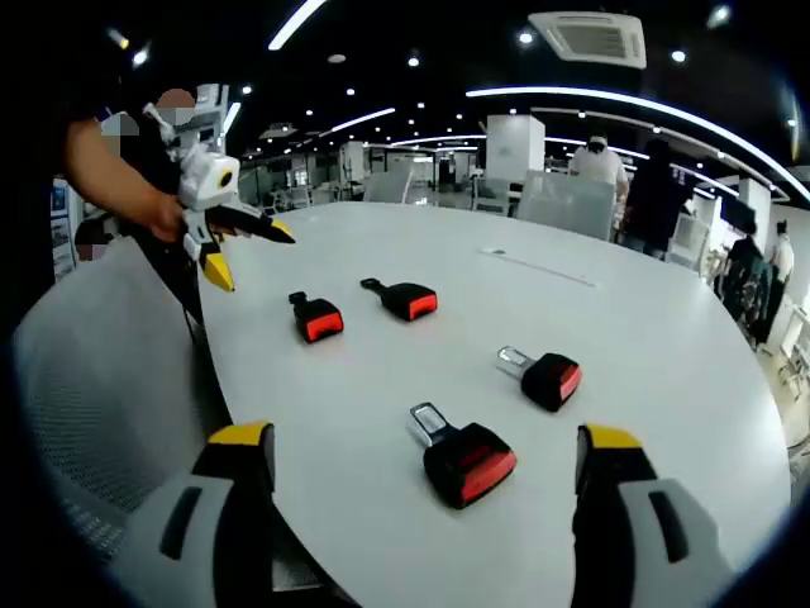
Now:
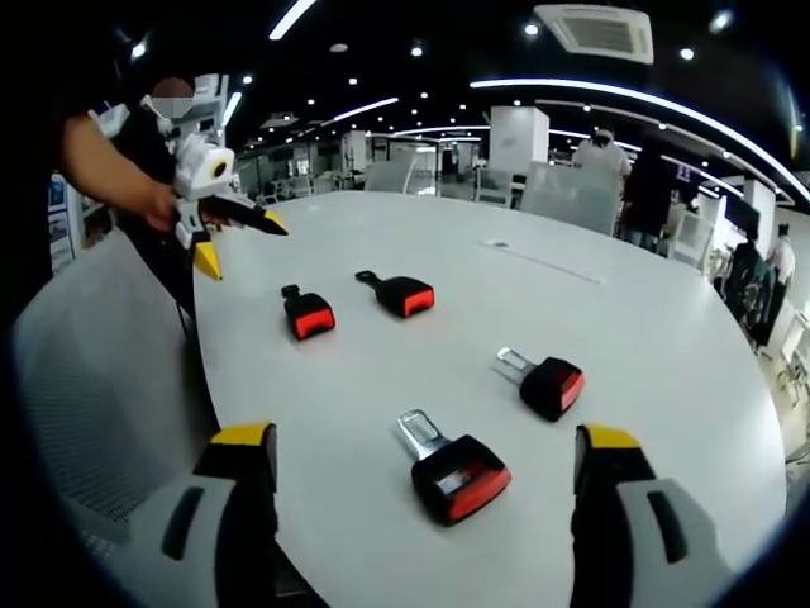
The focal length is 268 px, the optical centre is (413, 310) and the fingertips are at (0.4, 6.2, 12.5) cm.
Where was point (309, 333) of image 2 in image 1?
[319, 336]
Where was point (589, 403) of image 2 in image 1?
[586, 394]
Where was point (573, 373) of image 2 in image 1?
[570, 366]
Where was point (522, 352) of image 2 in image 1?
[522, 350]
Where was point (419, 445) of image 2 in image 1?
[429, 434]
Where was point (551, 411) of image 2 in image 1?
[551, 402]
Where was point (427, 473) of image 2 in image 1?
[438, 458]
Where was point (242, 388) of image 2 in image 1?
[254, 391]
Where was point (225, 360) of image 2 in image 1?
[236, 366]
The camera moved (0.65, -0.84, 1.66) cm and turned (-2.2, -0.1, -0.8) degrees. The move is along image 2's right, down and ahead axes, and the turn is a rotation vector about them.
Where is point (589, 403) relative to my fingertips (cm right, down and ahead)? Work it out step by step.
In image 1: (586, 394)
Lens distortion: significant, but it mostly cancels in the depth
Without the rotation = (586, 394) rotated by (2.2, 0.1, 0.8) degrees = (584, 385)
Shift in y = 385 - 403 = -18 px
Pixels from centre = 385 - 310 = 75 px
Depth = (focal length * move down - pixels from centre * move ahead) / shift = (268 * (-0.84) - 75 * 1.66) / (-18) = (-225.12 - 124.5) / (-18) = -349.62 / (-18) = 19.4 cm
Right of the camera ~ 15.9 cm
Down from the camera ~ 8.4 cm
Offset = (right, down, depth) - fingertips = (15.9, 8.4, 19.4) - (0.4, 6.2, 12.5) = (15.5, 2.2, 6.9) cm
Between the fingers? no
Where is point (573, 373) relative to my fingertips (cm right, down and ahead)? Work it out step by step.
In image 1: (570, 366)
Lens distortion: significant, but it mostly cancels in the depth
Without the rotation = (570, 366) rotated by (2.2, 0.1, 0.8) degrees = (569, 358)
Shift in y = 358 - 373 = -15 px
Pixels from centre = 358 - 310 = 48 px
Depth = (focal length * move down - pixels from centre * move ahead) / shift = (268 * (-0.84) - 48 * 1.66) / (-15) = (-225.12 - 79.68) / (-15) = -304.8 / (-15) = 20.3 cm
Right of the camera ~ 14.2 cm
Down from the camera ~ 5.6 cm
Offset = (right, down, depth) - fingertips = (14.2, 5.6, 20.3) - (0.4, 6.2, 12.5) = (13.8, -0.6, 7.8) cm
Between the fingers? no
